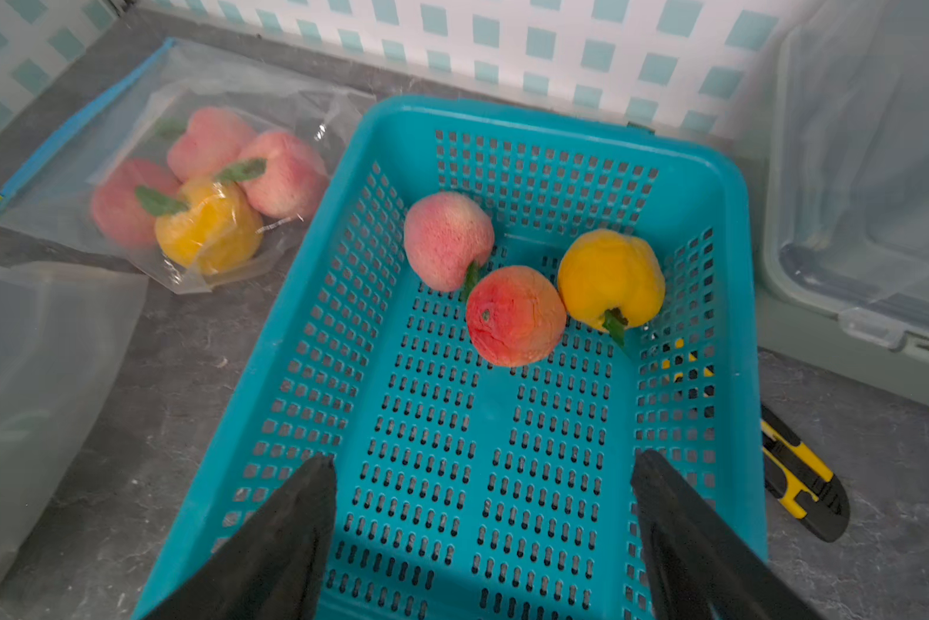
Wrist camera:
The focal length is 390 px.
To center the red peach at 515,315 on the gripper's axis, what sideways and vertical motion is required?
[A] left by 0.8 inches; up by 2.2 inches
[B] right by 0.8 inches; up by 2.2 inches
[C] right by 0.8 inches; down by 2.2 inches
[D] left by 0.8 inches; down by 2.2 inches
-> [C]
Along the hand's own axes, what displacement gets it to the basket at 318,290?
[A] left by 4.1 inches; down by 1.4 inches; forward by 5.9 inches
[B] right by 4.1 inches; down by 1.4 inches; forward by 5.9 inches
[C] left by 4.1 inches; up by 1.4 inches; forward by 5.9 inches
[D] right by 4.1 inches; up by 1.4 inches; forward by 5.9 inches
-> [A]
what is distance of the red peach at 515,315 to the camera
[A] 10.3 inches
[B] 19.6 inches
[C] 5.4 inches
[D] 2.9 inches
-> [A]
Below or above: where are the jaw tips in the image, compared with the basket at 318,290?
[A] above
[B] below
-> [B]
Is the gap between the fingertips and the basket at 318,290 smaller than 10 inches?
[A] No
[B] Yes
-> [B]
